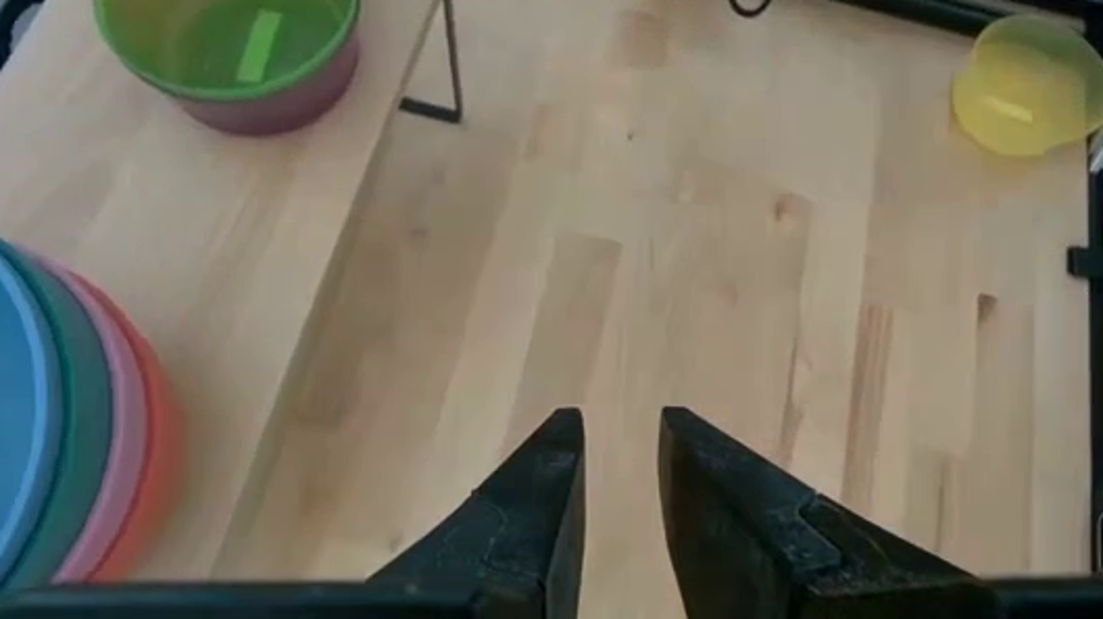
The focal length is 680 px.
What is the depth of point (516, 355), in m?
0.477
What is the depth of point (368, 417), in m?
0.455
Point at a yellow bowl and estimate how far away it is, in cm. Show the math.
Position in the image: (1031, 92)
Endpoints: (972, 56), (1098, 126)
Size in the image = √((1098 − 972)² + (126 − 56)²) = 144 px
True size ≈ 11.7 cm
Distance = focal length × true size ÷ size in the image = 680 × 11.7 ÷ 144 = 55.2 cm
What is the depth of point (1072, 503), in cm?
48.0
